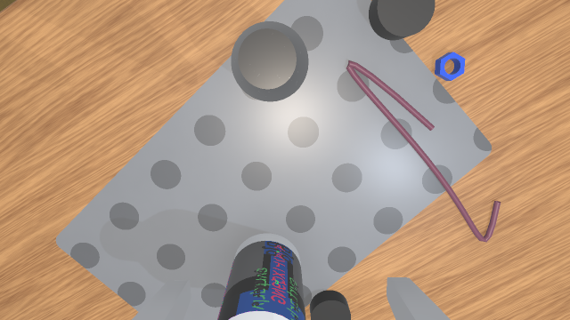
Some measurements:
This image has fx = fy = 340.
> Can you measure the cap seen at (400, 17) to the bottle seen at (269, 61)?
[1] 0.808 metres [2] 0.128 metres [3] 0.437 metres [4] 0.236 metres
2
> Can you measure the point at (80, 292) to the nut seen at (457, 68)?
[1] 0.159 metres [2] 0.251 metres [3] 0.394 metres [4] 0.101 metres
3
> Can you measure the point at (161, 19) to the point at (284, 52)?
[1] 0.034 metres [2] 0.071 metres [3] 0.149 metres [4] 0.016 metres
3
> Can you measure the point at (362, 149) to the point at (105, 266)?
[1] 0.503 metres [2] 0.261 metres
2
